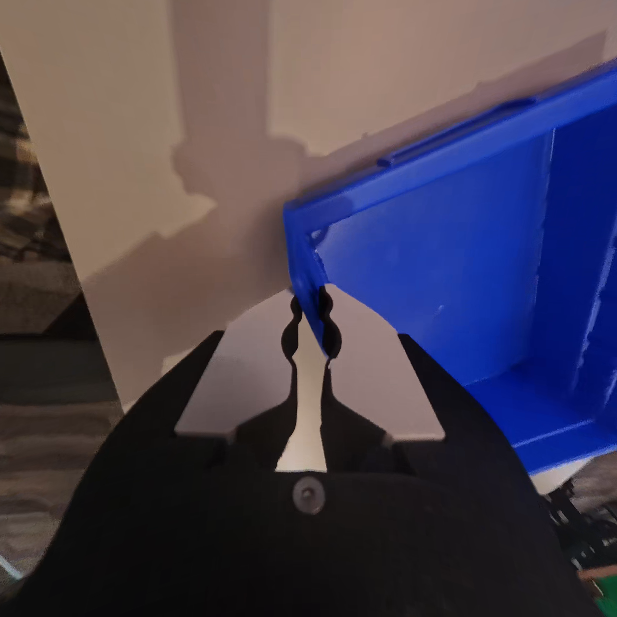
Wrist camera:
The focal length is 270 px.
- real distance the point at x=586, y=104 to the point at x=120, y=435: 8.6 in
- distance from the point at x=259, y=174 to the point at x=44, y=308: 50.7 in
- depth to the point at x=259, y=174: 7.1 in
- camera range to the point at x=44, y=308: 40.6 in
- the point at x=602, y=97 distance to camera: 4.8 in
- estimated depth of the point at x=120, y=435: 2.5 in
